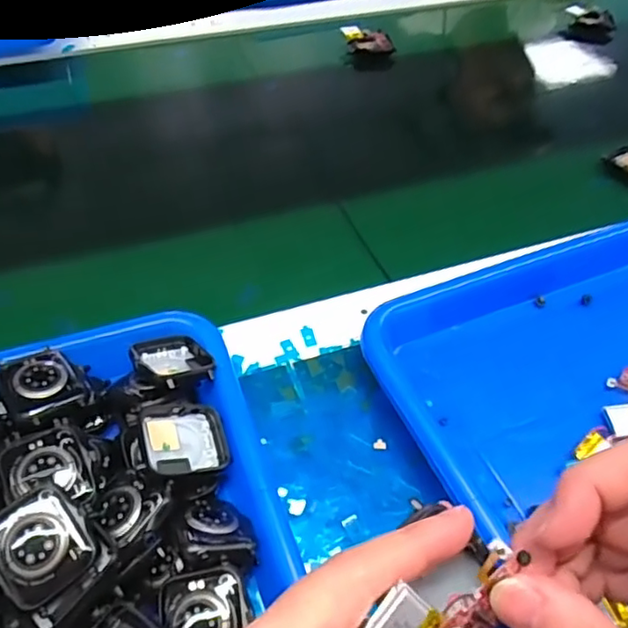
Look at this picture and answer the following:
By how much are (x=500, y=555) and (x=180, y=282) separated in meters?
2.008

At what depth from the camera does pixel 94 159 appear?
1885mm

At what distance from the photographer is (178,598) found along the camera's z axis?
0.247 meters

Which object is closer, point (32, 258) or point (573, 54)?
point (32, 258)

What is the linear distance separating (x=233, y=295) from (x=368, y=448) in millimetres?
1846

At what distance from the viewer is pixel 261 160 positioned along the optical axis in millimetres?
1991

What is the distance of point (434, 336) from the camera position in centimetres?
36.9

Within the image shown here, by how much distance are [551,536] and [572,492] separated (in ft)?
0.048

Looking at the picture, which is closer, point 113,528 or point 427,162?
point 113,528

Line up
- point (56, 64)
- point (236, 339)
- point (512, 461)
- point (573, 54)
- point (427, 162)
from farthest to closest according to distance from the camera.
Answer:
point (573, 54) > point (427, 162) > point (56, 64) > point (236, 339) > point (512, 461)

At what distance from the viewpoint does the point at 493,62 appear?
115.5cm

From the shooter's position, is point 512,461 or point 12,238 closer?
point 512,461

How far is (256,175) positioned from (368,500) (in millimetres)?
1794

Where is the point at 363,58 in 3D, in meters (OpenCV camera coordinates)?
(0.053, -0.271, 0.635)

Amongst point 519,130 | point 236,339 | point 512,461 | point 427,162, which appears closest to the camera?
point 512,461

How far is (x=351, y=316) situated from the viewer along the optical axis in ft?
1.292

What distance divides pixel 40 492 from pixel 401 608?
0.532 feet

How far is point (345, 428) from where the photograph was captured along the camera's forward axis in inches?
13.37

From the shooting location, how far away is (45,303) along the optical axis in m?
2.060

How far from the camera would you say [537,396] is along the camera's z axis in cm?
35.5

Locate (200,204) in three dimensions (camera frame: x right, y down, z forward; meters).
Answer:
(-0.386, -0.371, 2.029)

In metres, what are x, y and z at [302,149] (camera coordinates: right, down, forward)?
(-0.039, -0.546, 1.981)

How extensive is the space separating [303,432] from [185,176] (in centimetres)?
179.1
